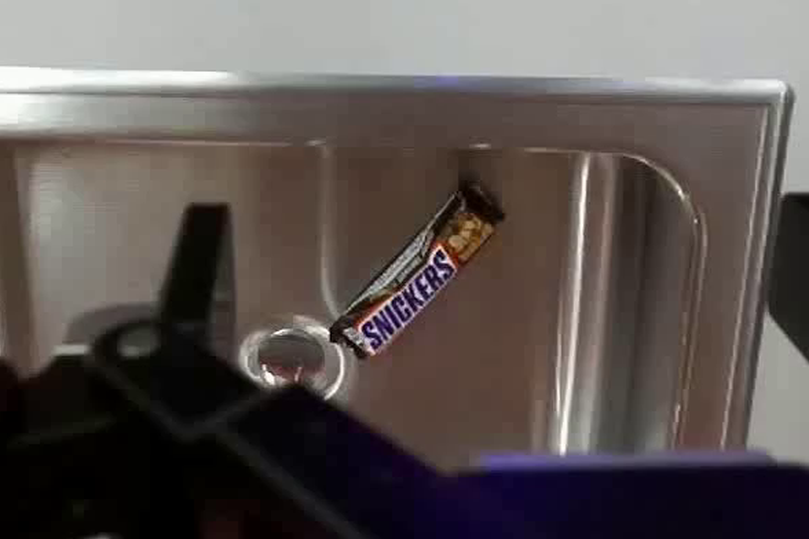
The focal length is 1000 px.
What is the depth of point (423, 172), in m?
0.588
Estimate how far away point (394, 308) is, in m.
0.592
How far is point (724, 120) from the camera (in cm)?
45.5
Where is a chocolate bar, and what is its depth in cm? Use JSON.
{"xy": [442, 248], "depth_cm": 58.0}
